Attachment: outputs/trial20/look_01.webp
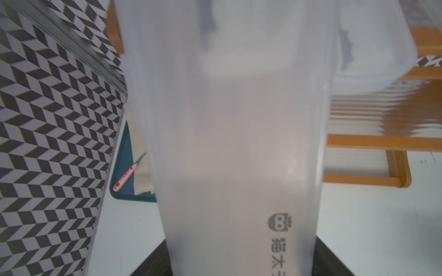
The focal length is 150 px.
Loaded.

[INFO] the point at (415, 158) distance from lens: 15.3 in.
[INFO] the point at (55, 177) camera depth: 14.4 in.
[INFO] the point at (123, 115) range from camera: 20.8 in.
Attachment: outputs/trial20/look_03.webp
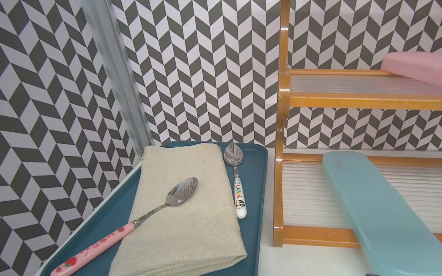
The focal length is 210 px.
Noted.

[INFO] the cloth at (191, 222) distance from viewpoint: 10.9 in.
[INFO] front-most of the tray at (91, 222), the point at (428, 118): The tray at (91, 222).
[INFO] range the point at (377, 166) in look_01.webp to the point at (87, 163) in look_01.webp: 30.4 in.
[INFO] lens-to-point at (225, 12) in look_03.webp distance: 15.9 in.
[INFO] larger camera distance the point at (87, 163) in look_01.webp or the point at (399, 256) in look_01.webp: The point at (87, 163) in look_01.webp.
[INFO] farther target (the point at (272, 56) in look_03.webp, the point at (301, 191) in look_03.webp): The point at (272, 56) in look_03.webp.
